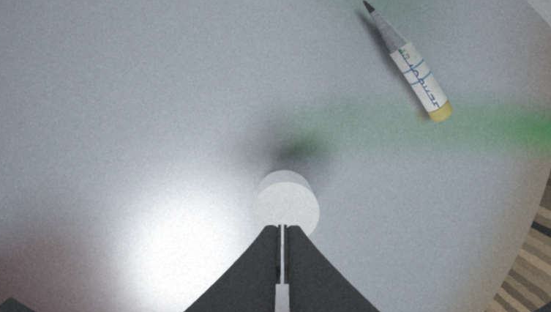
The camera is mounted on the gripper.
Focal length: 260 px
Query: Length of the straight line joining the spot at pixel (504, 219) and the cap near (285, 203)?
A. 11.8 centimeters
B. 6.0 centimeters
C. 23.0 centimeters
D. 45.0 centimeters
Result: C
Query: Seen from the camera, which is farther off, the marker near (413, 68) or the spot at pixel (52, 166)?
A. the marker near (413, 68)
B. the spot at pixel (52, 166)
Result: B
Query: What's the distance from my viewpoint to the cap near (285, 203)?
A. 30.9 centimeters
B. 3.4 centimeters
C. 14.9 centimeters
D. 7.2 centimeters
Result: C
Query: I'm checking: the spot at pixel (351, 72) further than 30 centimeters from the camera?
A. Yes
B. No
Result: B
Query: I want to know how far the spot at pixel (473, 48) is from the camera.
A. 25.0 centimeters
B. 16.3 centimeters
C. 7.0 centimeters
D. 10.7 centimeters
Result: B
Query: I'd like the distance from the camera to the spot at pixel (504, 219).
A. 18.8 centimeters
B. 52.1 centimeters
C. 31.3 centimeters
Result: A
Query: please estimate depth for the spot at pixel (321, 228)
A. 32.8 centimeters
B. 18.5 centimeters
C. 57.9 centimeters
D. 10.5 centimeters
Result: B
